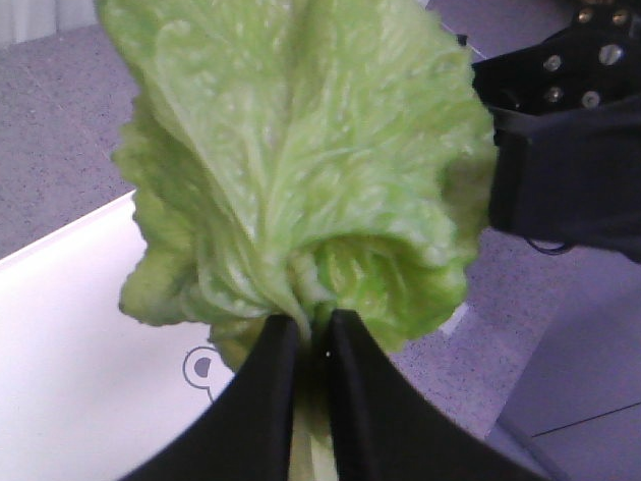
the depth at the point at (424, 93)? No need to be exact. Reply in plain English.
Estimated at 12cm.
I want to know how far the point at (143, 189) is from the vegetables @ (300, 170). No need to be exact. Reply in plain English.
Roughly 4cm.
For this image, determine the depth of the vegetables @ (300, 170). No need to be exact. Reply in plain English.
11cm.
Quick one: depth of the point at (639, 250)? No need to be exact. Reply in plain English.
It's 12cm away.
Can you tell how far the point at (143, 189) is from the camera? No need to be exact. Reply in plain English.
12cm, roughly.
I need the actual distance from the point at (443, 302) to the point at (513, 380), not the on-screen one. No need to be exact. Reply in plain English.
Roughly 46cm.
